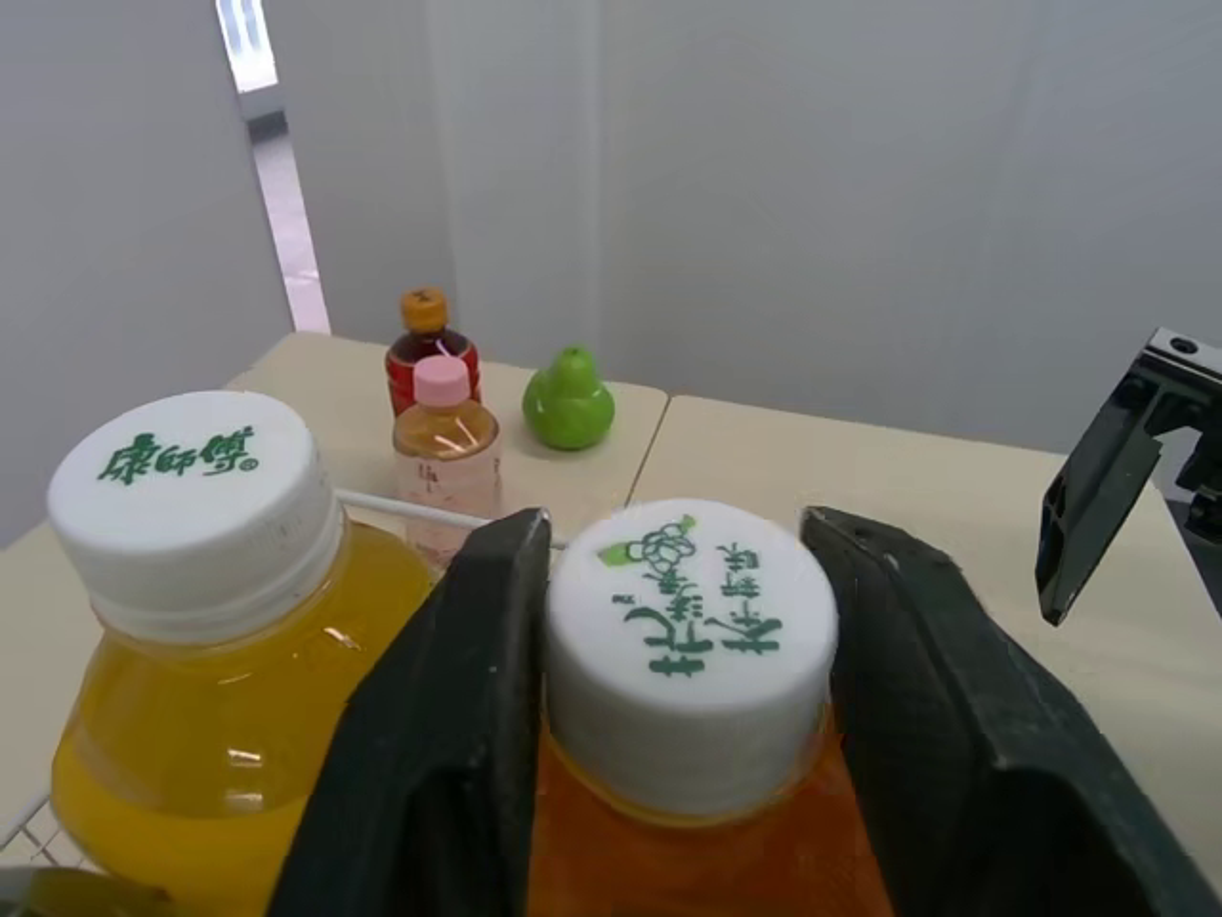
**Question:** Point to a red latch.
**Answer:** I can't tell, because I don't see any red latch.

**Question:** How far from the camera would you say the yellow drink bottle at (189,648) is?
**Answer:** About 9.3cm.

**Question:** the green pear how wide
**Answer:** Looks like 6.9cm.

